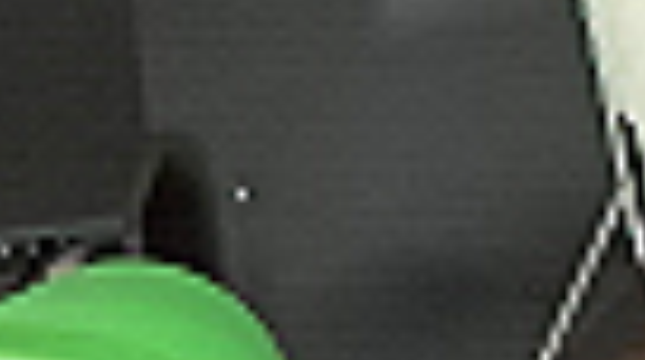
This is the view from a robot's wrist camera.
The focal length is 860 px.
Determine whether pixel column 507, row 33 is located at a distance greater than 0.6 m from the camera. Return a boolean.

false

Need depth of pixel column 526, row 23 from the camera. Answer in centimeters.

about 42.6 cm

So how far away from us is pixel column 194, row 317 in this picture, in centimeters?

about 14.6 cm

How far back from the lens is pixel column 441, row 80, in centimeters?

about 43.1 cm

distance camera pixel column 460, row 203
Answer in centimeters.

about 42.3 cm

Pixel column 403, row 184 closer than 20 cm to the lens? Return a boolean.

false

